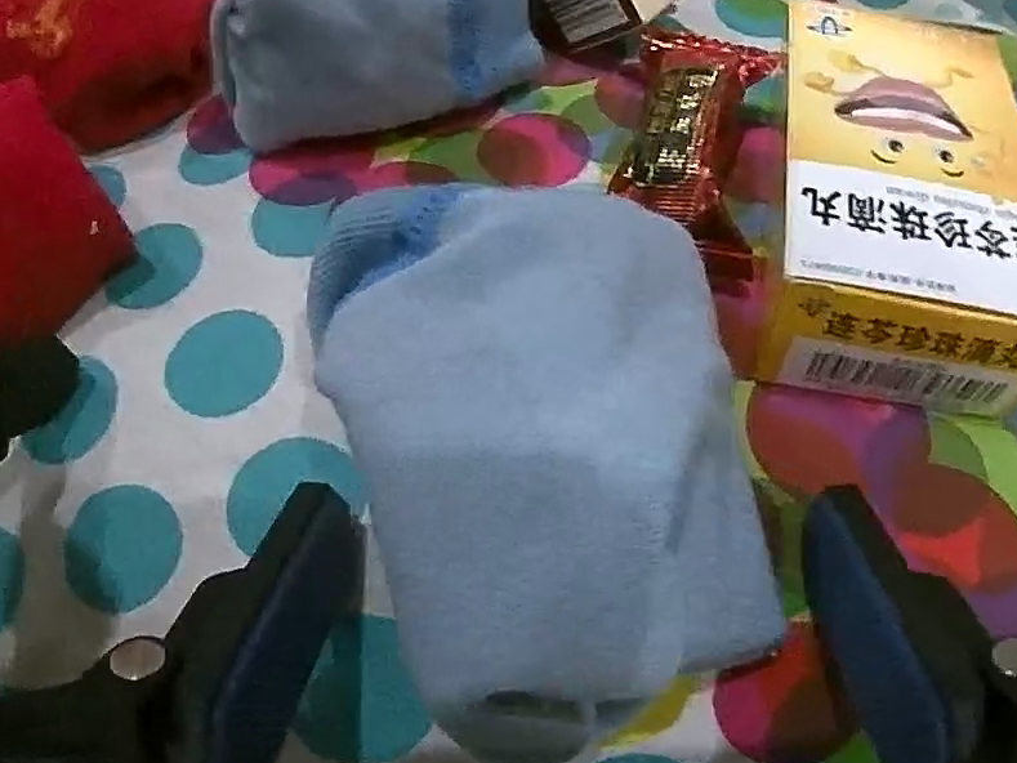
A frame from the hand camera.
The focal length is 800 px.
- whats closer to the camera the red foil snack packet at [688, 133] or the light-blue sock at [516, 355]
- It looks like the light-blue sock is nearer.
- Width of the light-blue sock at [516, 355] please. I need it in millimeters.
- roughly 49 millimeters
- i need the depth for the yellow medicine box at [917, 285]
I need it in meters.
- It's 0.114 meters away.
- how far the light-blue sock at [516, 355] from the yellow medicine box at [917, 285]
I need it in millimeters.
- Approximately 61 millimeters.
